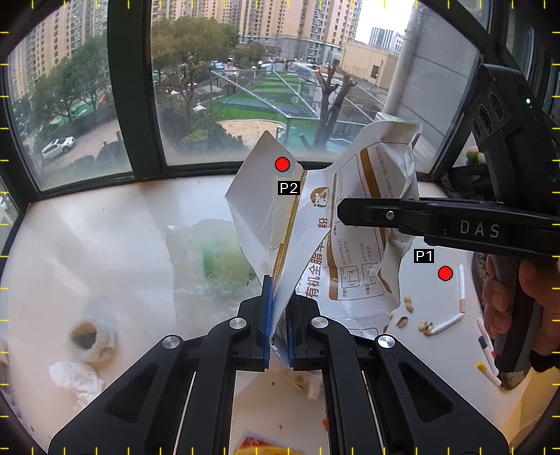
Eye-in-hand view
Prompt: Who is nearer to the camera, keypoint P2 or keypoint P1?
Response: Closer: keypoint P2

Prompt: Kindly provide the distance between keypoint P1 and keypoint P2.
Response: roughly 16.4 in

